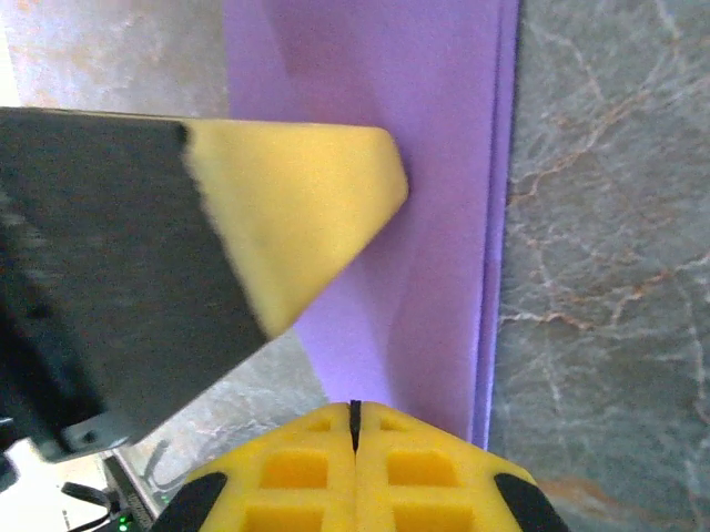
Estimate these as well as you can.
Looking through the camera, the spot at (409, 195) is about 0.088 m away.
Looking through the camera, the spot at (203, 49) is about 0.141 m away.
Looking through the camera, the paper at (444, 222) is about 0.083 m away.
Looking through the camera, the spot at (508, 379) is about 0.080 m away.
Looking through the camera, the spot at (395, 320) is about 0.098 m away.
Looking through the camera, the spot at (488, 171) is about 0.075 m away.
